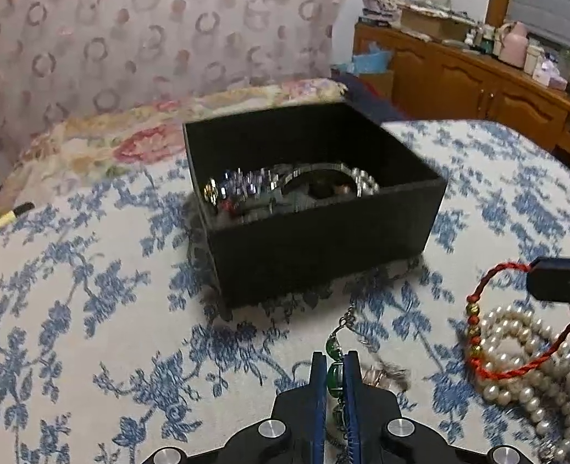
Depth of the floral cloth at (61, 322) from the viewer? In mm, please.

169 millimetres

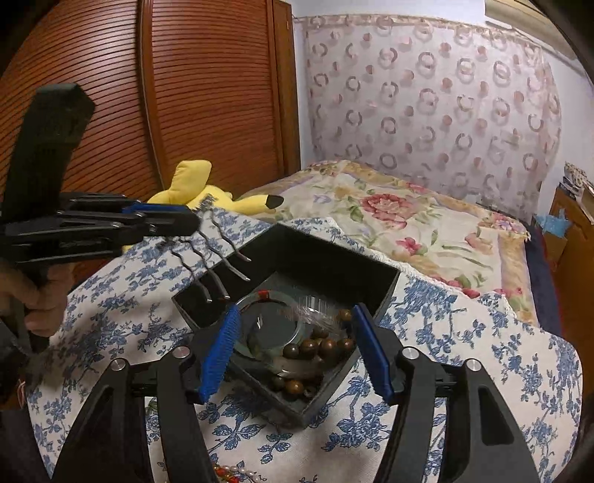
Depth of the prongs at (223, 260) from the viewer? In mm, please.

188 millimetres

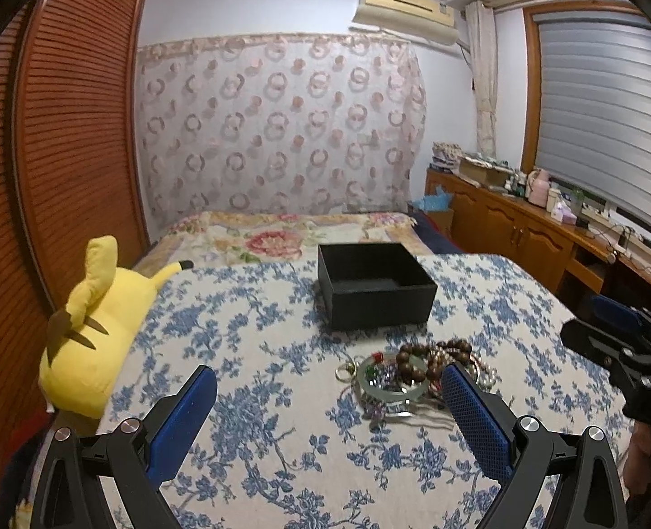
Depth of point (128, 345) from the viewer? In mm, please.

456 millimetres

